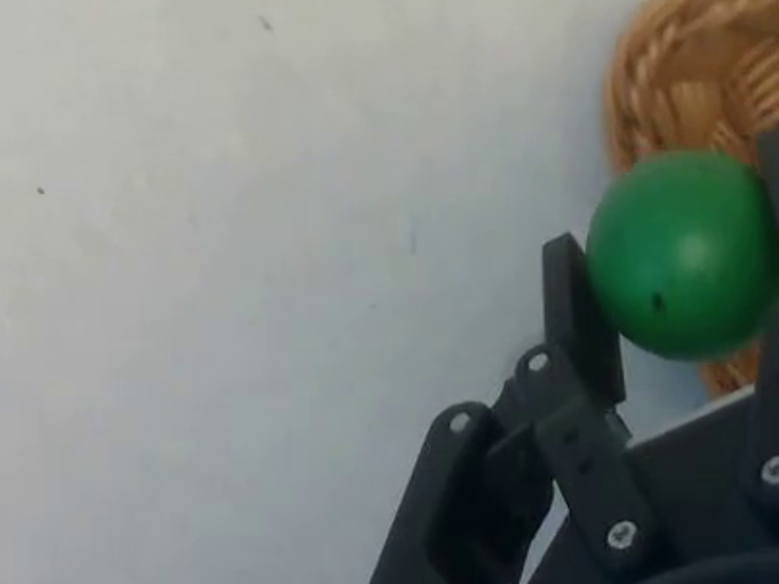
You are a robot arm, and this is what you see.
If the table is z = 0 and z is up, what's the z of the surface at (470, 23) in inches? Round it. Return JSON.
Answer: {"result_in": 0}
